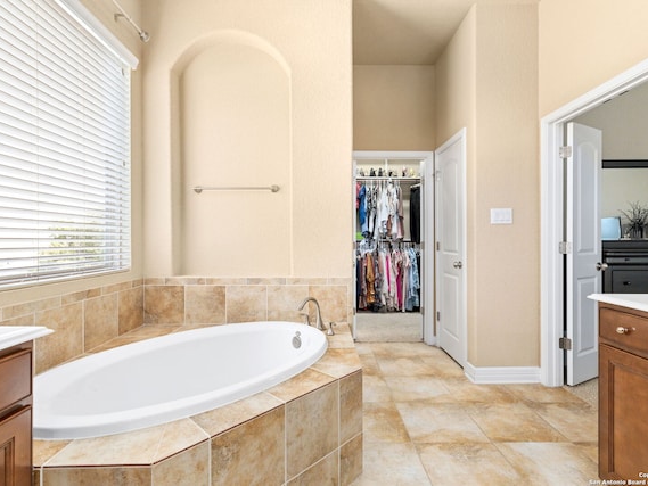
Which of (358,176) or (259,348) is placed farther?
(358,176)

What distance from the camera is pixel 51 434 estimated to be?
3.35 feet

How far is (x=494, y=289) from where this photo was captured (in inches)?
104

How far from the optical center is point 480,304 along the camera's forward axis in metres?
2.64

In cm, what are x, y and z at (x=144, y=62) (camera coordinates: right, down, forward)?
(-117, -118, 243)

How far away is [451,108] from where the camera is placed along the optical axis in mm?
3087

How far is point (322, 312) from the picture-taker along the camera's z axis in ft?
7.91

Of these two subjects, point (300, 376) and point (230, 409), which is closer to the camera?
point (230, 409)

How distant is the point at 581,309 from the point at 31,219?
3.16 metres

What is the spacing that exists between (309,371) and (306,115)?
1633 millimetres

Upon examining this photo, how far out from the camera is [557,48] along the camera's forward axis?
7.89ft

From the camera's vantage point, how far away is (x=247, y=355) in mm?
2094

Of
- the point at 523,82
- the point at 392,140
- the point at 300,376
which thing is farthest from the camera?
the point at 392,140

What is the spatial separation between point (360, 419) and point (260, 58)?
7.47 ft

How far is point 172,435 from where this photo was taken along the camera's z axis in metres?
1.04

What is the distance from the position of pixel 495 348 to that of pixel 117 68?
3.02 meters

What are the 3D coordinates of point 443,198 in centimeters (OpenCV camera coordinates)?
(106, -39, 332)

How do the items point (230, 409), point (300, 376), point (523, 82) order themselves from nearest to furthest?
point (230, 409), point (300, 376), point (523, 82)

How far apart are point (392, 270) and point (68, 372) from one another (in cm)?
365

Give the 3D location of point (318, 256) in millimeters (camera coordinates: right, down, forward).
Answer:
(-38, 90, 2449)

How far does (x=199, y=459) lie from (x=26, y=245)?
1.13 metres

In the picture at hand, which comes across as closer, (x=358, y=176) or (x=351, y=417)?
(x=351, y=417)

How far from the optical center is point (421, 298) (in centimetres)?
368
